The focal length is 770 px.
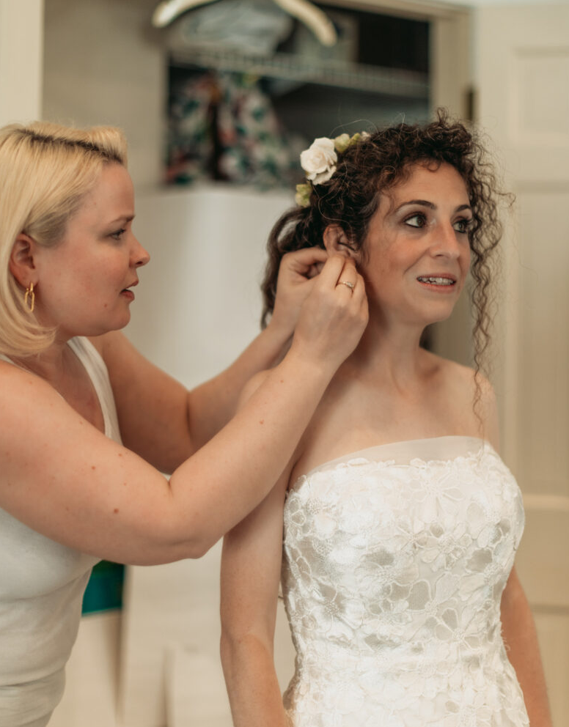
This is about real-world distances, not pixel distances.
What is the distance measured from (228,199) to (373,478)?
161cm

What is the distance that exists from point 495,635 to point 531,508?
122 cm

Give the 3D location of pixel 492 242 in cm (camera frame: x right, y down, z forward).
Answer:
(42, -24, 155)

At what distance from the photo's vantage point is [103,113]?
309 centimetres

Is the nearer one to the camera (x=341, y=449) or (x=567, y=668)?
(x=341, y=449)

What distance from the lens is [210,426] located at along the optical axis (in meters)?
1.60

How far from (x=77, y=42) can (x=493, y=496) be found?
252 centimetres

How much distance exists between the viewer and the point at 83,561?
4.11 feet

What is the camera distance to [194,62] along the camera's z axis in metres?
3.14

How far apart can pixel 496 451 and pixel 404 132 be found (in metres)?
0.64

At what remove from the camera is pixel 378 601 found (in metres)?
1.28

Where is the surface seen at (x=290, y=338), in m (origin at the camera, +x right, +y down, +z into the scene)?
(0.01, -0.05, 1.49)

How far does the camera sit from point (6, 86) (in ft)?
5.84

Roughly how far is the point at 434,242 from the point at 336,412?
35 centimetres

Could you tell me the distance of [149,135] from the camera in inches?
124

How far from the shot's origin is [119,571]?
119 inches

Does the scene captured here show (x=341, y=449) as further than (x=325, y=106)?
No

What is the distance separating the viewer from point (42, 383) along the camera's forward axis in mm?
1118

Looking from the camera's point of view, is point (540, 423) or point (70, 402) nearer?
point (70, 402)

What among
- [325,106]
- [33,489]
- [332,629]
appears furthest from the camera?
[325,106]

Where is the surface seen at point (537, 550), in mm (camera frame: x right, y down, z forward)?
(821, 607, 2499)

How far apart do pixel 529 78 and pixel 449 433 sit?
1552 mm

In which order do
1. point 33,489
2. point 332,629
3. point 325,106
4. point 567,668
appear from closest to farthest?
point 33,489
point 332,629
point 567,668
point 325,106
